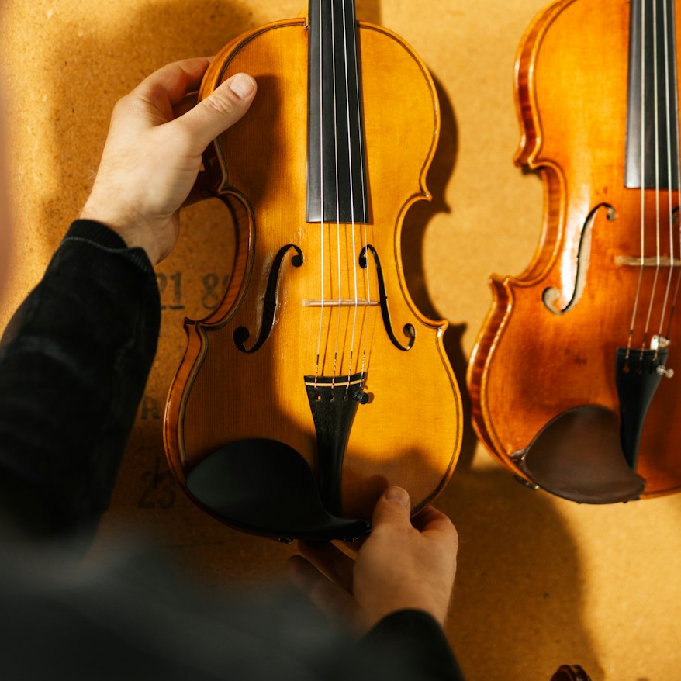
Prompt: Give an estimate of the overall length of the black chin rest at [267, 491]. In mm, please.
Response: 120 mm, roughly.

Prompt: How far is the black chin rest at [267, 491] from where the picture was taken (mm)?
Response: Maybe 793 mm.

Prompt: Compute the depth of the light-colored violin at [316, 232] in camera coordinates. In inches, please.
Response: Roughly 33.0 in from the viewpoint.

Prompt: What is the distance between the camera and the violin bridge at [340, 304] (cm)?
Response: Estimated at 83.2 cm.

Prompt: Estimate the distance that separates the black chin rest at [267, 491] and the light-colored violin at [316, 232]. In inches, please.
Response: The distance is about 6.9 in.

